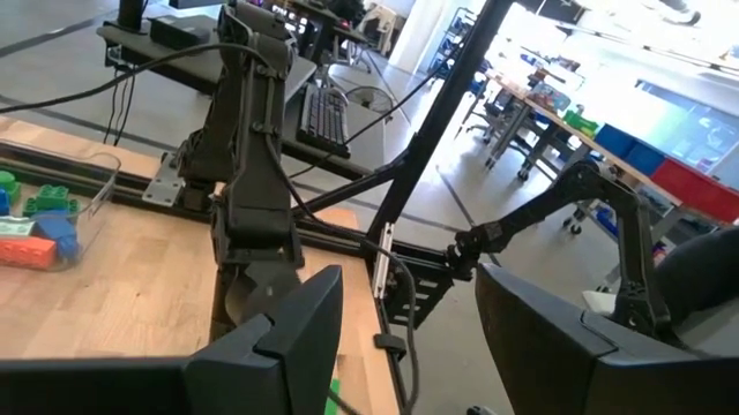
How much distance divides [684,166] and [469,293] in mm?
1932

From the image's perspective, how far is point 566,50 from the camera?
5.167 metres

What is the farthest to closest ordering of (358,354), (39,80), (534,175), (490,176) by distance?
(534,175)
(490,176)
(39,80)
(358,354)

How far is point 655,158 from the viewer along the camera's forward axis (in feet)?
9.713

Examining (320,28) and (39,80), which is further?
(320,28)

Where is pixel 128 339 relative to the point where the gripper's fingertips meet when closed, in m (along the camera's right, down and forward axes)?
(-0.317, 0.143, 0.357)

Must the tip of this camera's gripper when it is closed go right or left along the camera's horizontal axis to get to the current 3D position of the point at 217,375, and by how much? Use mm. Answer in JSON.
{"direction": "left", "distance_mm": 27}

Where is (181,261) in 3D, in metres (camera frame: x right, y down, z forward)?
(-0.308, 0.081, 0.601)

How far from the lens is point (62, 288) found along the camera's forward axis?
0.482 meters

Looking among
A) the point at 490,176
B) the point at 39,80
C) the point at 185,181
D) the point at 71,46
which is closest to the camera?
the point at 185,181

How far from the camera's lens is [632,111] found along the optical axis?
15.840ft

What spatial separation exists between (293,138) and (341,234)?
0.330 m

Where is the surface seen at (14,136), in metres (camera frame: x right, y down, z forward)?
(-0.640, -0.133, 0.661)

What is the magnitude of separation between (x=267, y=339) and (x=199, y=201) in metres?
0.684

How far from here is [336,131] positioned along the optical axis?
1.077m

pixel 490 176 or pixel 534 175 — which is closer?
pixel 490 176

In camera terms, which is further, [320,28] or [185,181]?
[320,28]

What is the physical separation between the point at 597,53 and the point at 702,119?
1.502 metres

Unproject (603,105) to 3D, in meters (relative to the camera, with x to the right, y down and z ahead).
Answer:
(3.126, -1.434, 5.017)

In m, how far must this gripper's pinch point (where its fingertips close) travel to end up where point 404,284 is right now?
0.771

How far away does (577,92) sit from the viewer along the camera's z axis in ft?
16.229

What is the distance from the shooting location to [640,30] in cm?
471.1

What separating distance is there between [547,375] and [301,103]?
117.7 cm

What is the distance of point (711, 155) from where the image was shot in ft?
14.342

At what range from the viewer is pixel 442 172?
13.147 feet

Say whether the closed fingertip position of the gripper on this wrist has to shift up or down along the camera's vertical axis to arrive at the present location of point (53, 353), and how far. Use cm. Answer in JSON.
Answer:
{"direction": "down", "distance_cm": 14.2}

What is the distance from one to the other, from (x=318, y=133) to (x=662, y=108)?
535.7cm
